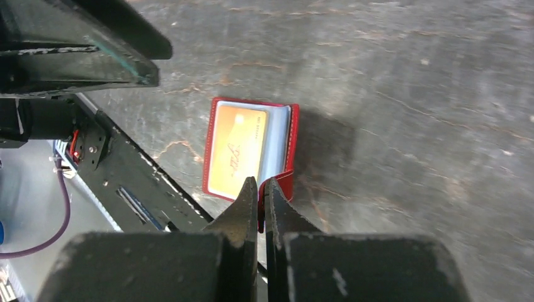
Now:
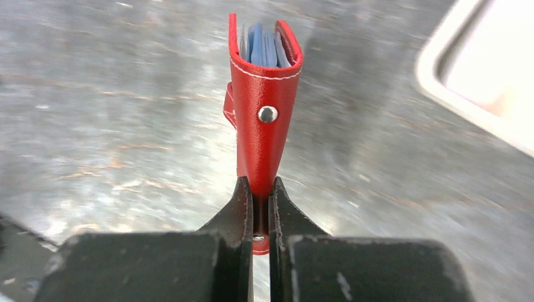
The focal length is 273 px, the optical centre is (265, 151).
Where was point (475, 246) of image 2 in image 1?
out of view
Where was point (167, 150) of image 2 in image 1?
[280, 69]
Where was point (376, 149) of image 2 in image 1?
out of view
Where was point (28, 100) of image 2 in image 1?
[163, 17]
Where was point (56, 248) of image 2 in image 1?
[148, 161]
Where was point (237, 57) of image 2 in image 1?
moved
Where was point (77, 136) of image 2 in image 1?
[195, 52]
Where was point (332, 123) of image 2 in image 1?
[497, 41]
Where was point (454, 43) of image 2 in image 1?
out of view
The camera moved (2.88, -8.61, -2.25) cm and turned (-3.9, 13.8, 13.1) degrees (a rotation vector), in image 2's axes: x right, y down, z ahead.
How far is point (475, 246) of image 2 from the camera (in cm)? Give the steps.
In image 1: out of view, so can't triangulate
Depth ≈ 20.6 cm
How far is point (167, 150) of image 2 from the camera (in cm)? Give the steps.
In image 1: (280, 69)
Lens distortion: small
Corrected for the turn = (280, 69) rotated by (3.9, -13.8, -13.1) degrees = (191, 52)
Disparity in y = 52 − 150 = -98 px
Pixels from centre = 52 − 151 = -99 px
Depth = (focal length × move down − pixels from centre × move ahead) ÷ disparity = (273 × (-8.61) − (-99) × (-2.25)) ÷ (-98) = (-2350.53 − 222.75) ÷ (-98) = -2573.28 ÷ (-98) = 26.3 cm
